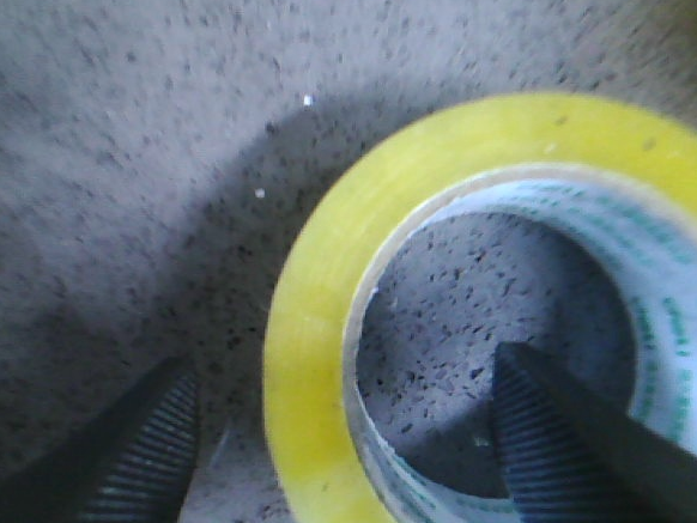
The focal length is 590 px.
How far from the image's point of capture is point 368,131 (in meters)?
0.172

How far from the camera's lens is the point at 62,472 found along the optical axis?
77mm

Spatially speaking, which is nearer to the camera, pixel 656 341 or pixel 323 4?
pixel 656 341

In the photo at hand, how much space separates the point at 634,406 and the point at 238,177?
0.414 ft

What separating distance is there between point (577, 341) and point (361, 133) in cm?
8.5

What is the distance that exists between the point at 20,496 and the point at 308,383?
55 millimetres

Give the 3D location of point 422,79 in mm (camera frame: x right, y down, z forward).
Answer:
(22, -54, 171)

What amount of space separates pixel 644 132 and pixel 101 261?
0.475 ft

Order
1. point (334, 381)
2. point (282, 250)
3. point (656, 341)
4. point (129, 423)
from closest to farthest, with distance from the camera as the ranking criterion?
point (129, 423) → point (334, 381) → point (656, 341) → point (282, 250)

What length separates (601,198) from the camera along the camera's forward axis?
130 mm

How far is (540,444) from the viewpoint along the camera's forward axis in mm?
94

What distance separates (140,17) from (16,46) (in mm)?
39

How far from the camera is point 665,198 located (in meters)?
0.121

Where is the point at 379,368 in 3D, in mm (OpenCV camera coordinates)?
(8, 29, 164)

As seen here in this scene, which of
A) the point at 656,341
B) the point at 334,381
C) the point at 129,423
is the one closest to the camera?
the point at 129,423

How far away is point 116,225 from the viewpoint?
0.568 ft

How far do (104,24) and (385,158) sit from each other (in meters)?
0.111

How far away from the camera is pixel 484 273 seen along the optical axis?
0.167m

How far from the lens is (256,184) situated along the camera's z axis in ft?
0.567

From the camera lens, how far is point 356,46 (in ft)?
0.568

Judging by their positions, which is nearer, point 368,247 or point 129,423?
point 129,423

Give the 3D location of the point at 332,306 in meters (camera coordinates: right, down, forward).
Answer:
(-0.003, 0.009, 0.118)

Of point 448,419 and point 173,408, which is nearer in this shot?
point 173,408
